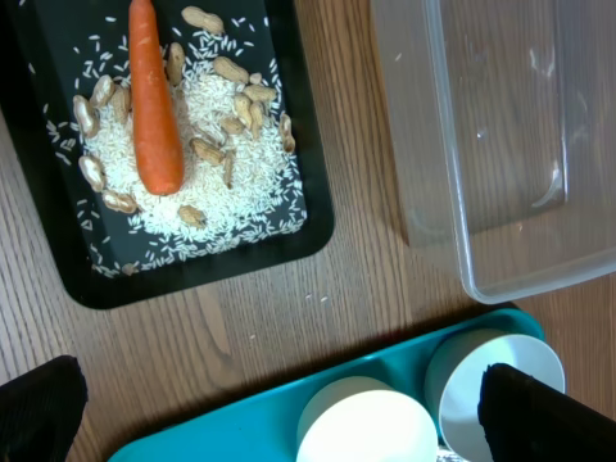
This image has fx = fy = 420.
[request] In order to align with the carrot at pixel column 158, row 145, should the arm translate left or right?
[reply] left
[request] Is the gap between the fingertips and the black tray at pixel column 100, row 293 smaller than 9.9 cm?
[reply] no
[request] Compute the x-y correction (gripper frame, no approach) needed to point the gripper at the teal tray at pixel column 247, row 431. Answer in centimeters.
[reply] left 3.1 cm, then down 23.6 cm
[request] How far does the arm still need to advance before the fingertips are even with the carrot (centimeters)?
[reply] 19.4 cm
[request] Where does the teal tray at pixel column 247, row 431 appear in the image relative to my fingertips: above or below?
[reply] below
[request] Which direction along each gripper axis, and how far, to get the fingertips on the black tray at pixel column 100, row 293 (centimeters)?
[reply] left 13.0 cm, then down 9.7 cm, then forward 17.5 cm
